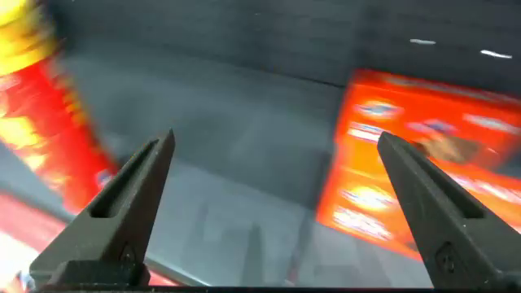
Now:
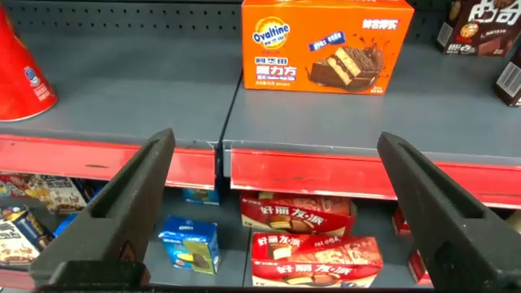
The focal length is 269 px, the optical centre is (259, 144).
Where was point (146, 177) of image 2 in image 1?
on the gripper
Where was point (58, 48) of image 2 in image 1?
[144, 104]
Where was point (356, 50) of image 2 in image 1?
hidden
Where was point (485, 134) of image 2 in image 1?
out of view
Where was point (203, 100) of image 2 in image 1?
[272, 241]
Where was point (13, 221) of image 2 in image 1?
hidden
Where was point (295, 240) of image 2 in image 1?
out of view
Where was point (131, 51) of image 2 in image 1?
[209, 128]
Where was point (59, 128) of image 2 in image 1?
hidden
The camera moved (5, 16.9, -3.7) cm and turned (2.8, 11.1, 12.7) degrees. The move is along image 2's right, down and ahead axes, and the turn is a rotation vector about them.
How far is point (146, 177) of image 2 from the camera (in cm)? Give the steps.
In image 1: it moves with the camera, so can't triangulate
Depth ≈ 9.2 cm
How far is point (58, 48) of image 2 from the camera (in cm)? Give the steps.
In image 1: (144, 104)
Lens distortion: small
With the camera's turn undone = (144, 104) rotated by (-2.8, -11.1, -12.7) degrees = (71, 149)
Shift in y = 149 − 48 = 101 px
Pixels from centre = 149 − 144 = 5 px
Depth = (focal length × move down − pixels from centre × move ahead) / shift = (269 × 16.9 − 5 × (-3.7)) / 101 = (4546.1 − (-18.5)) / 101 = 4564.6 / 101 = 45.2 cm
